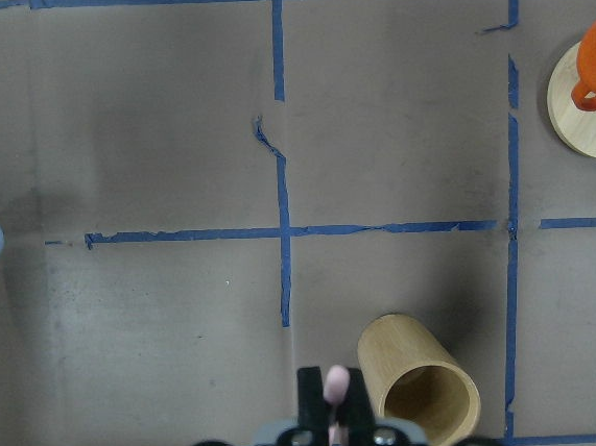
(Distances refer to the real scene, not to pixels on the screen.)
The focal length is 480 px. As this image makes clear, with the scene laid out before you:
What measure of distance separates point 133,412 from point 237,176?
0.279m

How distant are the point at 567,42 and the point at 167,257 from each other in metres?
0.464

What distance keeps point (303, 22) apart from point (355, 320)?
1.020 feet

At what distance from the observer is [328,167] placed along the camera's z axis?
0.496 m

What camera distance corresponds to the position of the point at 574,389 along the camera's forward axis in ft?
1.710

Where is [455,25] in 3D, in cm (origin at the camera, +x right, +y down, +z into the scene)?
(15.8, -19.8, 48.2)

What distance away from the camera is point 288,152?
0.494 metres

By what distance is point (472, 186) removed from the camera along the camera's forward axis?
1.635 ft

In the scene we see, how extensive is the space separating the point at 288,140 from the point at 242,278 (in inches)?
5.99

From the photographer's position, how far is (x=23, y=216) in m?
0.499

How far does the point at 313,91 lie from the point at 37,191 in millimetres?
303

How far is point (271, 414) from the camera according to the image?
523 mm

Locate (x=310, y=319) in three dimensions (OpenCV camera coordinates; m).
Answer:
(0.013, 0.102, 0.512)

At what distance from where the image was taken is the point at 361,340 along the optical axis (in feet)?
1.660

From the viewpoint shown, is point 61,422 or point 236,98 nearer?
point 236,98

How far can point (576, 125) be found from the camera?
0.480 m

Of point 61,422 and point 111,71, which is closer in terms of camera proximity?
point 111,71

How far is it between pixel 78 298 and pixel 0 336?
0.095 metres

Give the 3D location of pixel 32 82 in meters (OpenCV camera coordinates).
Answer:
(-0.268, -0.142, 0.486)

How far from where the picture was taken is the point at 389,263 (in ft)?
1.661
